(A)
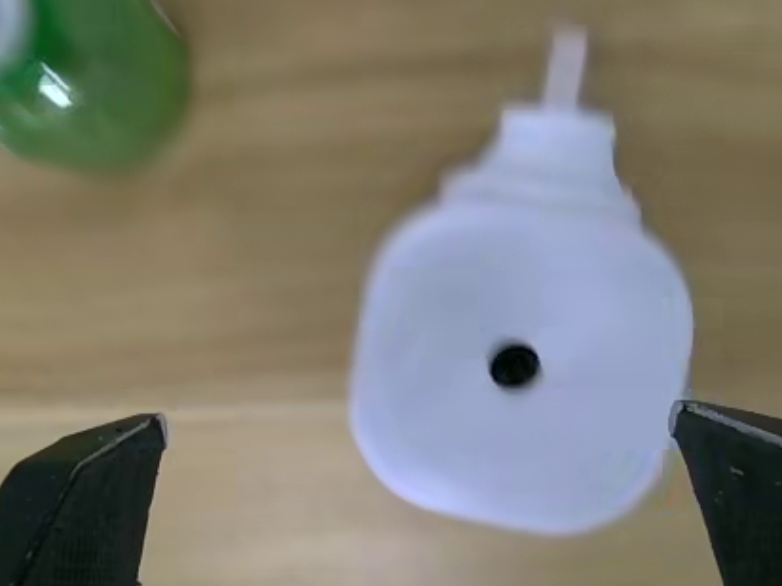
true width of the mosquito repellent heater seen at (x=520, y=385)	5.4 centimeters
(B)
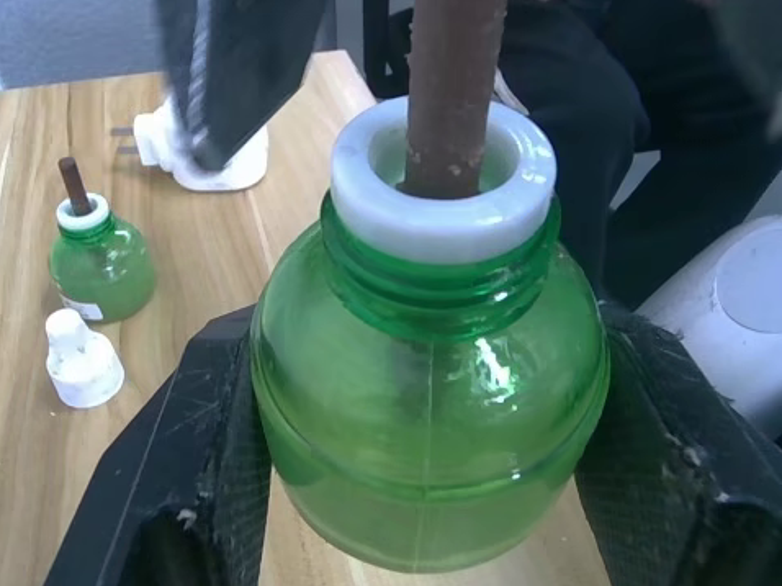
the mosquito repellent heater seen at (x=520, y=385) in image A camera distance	13.0 centimeters
